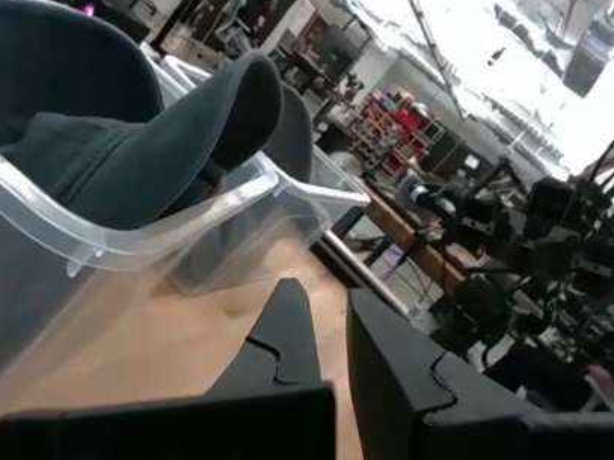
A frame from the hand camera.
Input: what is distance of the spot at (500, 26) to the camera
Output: Maybe 4.464 metres.
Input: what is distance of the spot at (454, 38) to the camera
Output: Maybe 4.576 metres.
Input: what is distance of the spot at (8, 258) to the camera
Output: Maybe 0.180 metres.
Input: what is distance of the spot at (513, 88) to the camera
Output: Maybe 4.519 metres.
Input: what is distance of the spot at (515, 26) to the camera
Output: Maybe 4.421 metres.
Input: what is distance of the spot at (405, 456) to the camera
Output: Maybe 0.066 metres.
